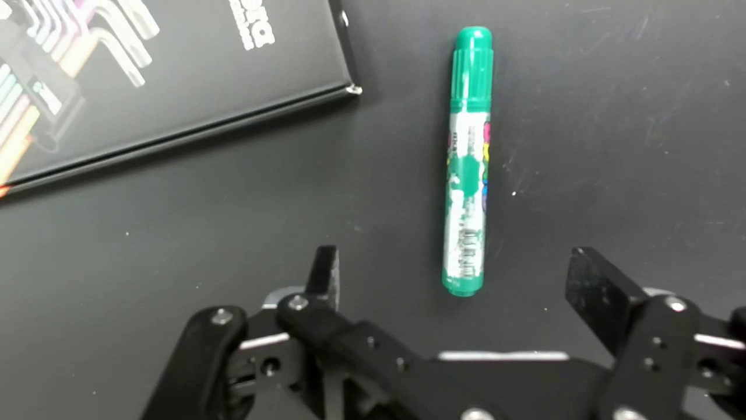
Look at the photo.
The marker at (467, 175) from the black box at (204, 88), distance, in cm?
About 11.3 cm.

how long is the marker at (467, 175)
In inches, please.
About 4.7 in.

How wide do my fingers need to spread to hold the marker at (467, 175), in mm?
About 18 mm.

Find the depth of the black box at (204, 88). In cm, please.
About 16.6 cm.

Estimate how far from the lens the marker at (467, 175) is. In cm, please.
About 18.7 cm.

